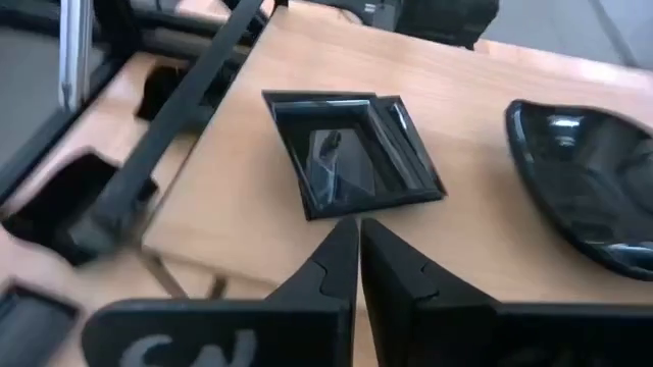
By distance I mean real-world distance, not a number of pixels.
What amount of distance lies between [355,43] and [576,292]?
0.620 ft

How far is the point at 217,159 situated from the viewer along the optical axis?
0.164 m

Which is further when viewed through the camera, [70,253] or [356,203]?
[70,253]

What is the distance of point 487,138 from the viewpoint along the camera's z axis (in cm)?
19.2

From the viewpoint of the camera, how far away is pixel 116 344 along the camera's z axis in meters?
0.035

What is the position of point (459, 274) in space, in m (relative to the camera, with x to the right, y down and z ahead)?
(0.060, 0.041, 0.146)

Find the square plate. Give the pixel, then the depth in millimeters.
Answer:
(351, 153), 160 millimeters

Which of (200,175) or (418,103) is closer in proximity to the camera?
(200,175)

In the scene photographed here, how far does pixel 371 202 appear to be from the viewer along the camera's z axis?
0.148m

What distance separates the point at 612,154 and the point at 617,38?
9.149 feet

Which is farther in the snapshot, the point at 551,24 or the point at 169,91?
the point at 551,24

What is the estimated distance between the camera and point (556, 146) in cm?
15.8

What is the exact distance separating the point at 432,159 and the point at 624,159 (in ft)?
0.283

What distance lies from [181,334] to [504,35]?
2453 millimetres

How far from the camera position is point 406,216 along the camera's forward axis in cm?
15.8

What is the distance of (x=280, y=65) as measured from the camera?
0.681 ft

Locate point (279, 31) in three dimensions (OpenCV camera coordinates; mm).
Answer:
(-31, -103, 227)

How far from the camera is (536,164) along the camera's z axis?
15.1 centimetres
